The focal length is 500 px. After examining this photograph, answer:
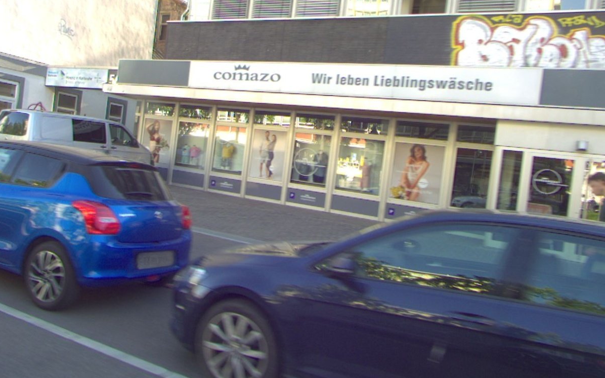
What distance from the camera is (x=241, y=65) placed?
46.1 ft

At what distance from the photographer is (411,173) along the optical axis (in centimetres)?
1353

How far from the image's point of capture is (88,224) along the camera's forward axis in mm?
4334

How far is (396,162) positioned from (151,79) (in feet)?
26.0

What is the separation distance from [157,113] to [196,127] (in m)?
2.29

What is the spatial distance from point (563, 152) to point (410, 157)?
145 inches

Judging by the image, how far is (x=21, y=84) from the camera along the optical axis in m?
18.4

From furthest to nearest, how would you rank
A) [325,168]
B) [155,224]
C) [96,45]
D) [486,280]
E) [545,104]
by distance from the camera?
[96,45], [325,168], [545,104], [155,224], [486,280]

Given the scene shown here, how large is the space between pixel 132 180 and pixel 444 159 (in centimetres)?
966

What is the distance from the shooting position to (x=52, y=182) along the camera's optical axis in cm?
466

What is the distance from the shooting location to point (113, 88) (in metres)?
15.8

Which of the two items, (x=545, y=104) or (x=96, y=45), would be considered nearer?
(x=545, y=104)

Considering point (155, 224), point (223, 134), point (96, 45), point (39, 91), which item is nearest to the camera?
point (155, 224)

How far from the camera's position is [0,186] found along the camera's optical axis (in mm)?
4881

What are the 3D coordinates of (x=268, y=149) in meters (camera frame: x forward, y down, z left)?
(15.25, -1.16, 1.07)

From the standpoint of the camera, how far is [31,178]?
5000mm

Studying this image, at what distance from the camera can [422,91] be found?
12.1 metres

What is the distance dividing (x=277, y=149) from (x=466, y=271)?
11.1 metres

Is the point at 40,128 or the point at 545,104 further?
the point at 40,128

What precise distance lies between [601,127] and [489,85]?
7.51 feet

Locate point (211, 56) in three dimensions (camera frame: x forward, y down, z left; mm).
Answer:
(15171, -3964, 2826)

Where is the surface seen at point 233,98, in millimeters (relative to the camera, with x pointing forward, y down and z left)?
(13885, -2444, 1950)
